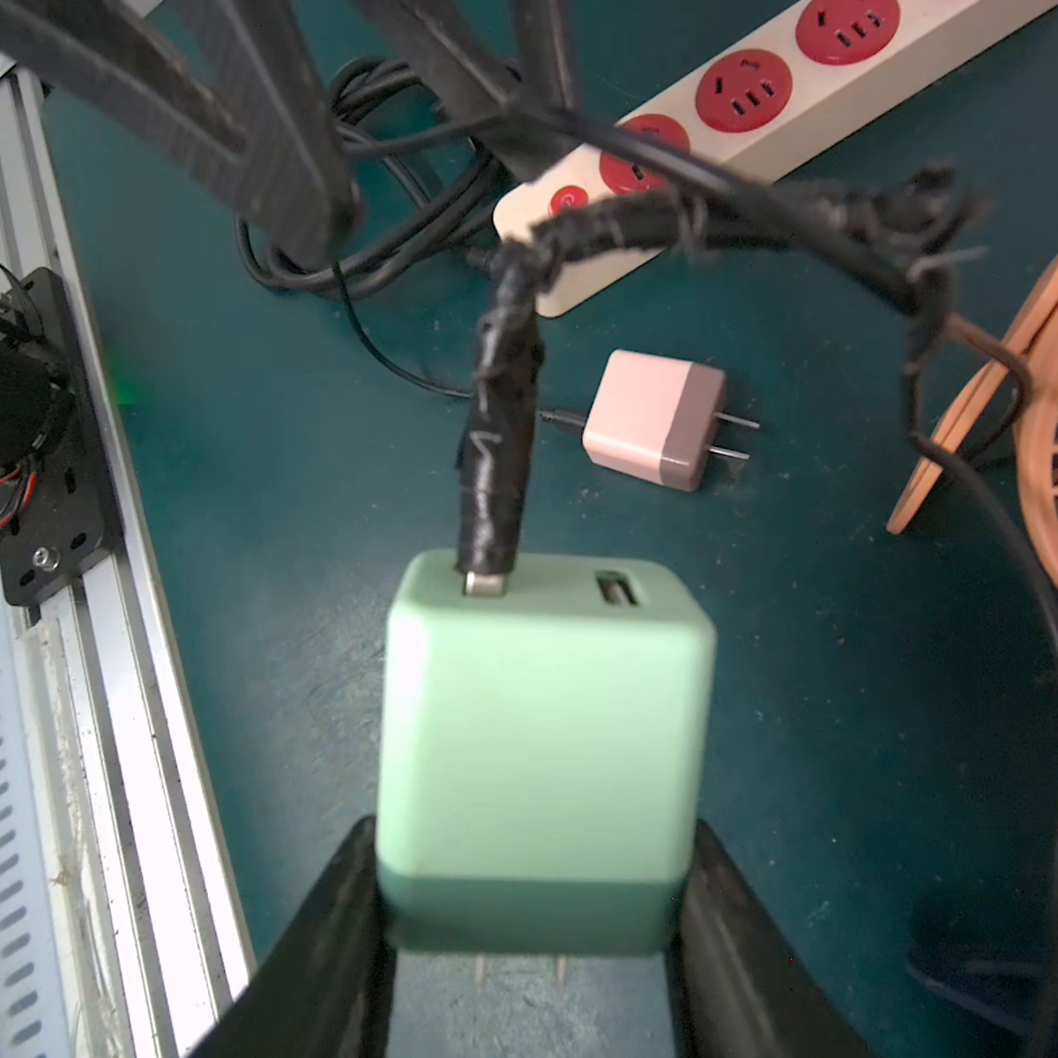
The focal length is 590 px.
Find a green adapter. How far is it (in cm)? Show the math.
Pixel: (547, 685)
Edges: (382, 747), (701, 763)
Apparent size = √((701 − 382)² + (763 − 747)²) = 319 px
Actual size ≈ 4.0 cm
Distance = focal length × actual size / apparent size = 590 × 4.0 / 319 = 7.4 cm
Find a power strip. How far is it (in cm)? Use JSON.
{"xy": [836, 60], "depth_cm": 23.7}
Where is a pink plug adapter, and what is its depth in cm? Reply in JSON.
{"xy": [653, 413], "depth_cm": 23.0}
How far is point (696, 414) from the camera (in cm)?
22.8
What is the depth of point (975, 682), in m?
0.20
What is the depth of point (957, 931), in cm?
18.2
